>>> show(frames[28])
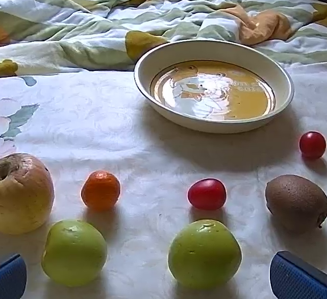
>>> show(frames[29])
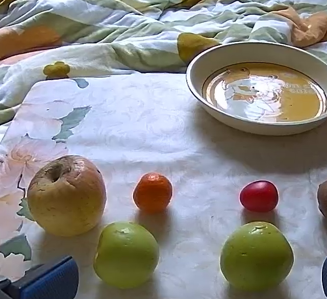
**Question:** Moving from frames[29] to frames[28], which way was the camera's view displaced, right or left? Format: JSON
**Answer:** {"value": "right"}

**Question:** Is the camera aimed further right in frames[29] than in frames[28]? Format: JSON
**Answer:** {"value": "no"}

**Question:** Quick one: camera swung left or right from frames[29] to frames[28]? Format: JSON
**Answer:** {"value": "right"}

